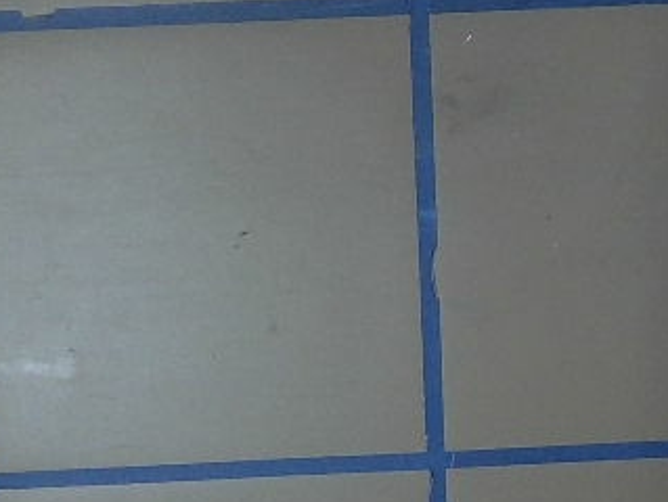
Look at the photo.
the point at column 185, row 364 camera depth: 51.9 centimeters
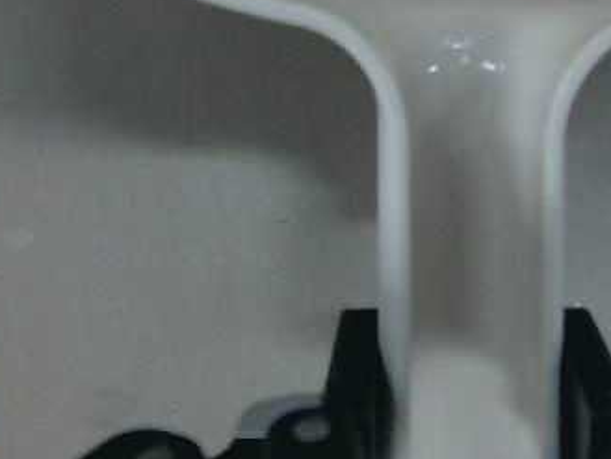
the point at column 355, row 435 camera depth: 10.9 centimeters
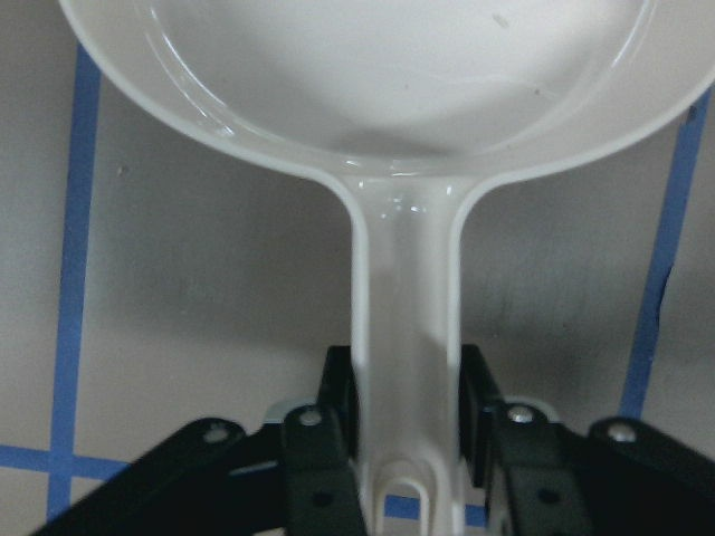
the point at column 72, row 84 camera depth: 20.4 centimeters
